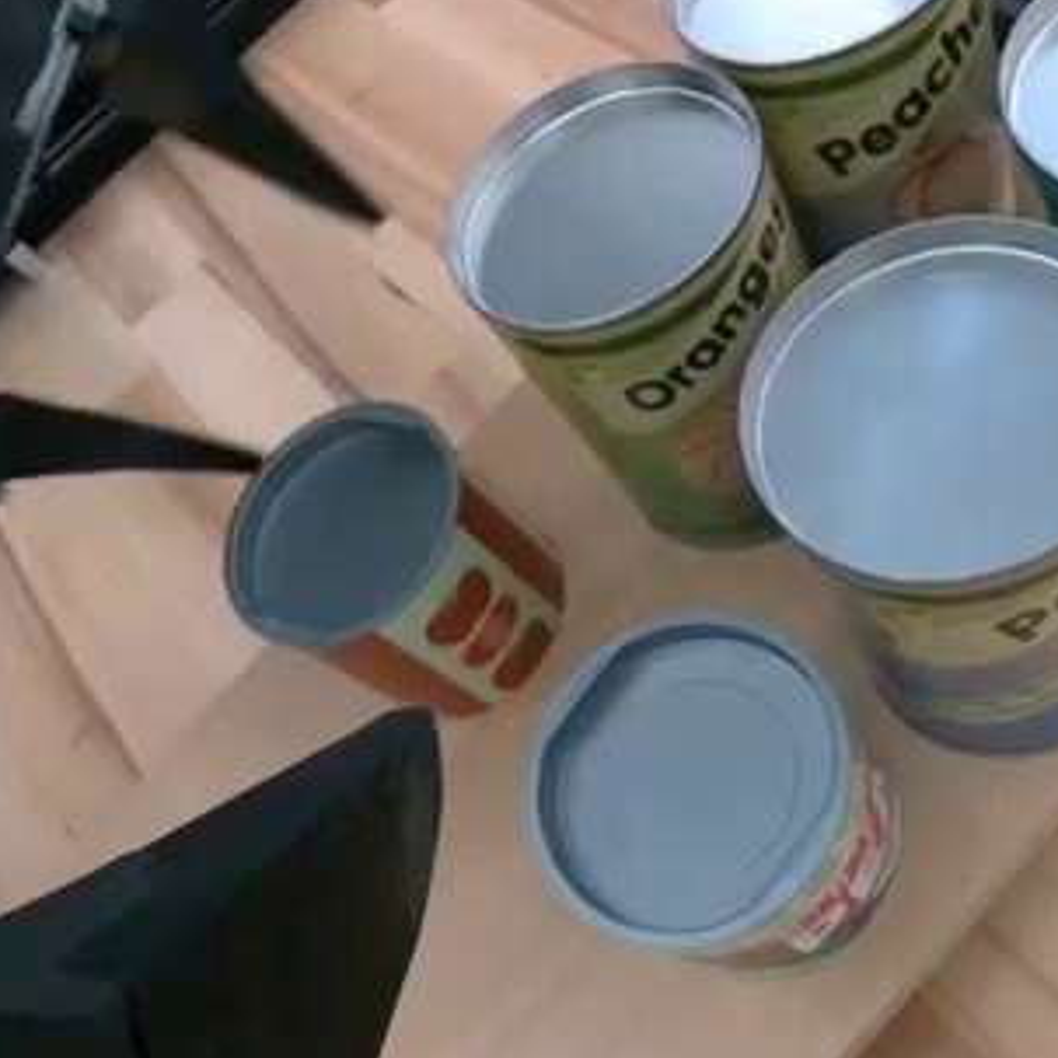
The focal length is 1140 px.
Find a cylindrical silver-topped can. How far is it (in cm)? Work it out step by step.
Position in the image: (626, 249)
Edges: (554, 400), (783, 211)
Apparent size = sqrt((783 - 554)**2 + (400 - 211)**2) = 297 px
True size ~ 6.0 cm
Depth = focal length * true size / apparent size = 1140 * 6.0 / 297 = 23.0 cm
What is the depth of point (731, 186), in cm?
21.8
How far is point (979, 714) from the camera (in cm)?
22.6
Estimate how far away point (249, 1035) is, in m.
0.070
